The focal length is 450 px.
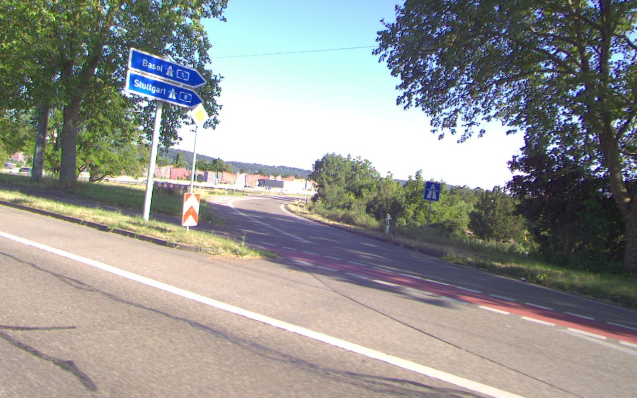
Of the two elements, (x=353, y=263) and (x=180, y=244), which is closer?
(x=180, y=244)

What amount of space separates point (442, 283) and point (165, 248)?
20.5ft

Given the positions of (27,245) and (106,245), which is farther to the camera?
(106,245)

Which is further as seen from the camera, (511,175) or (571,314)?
(511,175)

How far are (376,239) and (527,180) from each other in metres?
7.02

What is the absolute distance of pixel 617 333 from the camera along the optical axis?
25.2ft

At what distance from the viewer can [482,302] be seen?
8643 mm

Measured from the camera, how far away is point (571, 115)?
48.5ft

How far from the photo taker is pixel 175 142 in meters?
28.2

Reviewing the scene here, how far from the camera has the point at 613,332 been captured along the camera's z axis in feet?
25.4

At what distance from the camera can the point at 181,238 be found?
1031cm

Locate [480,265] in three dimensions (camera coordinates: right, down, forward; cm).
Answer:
(551, 218, 1560)

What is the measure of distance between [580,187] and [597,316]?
10.2 meters

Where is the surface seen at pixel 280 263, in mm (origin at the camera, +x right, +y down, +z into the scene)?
(-832, 1352, 9913)

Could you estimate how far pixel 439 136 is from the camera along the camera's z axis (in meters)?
21.0

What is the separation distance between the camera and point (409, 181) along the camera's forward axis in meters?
36.0

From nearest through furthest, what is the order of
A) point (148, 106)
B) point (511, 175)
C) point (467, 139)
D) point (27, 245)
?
point (27, 245) < point (511, 175) < point (467, 139) < point (148, 106)

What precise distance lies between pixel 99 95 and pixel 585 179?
2102 cm

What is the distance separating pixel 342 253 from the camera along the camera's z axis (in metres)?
13.4

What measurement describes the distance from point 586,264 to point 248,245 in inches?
471

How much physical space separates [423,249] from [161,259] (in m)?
12.6

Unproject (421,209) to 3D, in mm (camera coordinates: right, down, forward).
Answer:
(7499, 721, 33523)

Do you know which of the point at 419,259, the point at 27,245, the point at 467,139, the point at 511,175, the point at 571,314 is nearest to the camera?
the point at 27,245
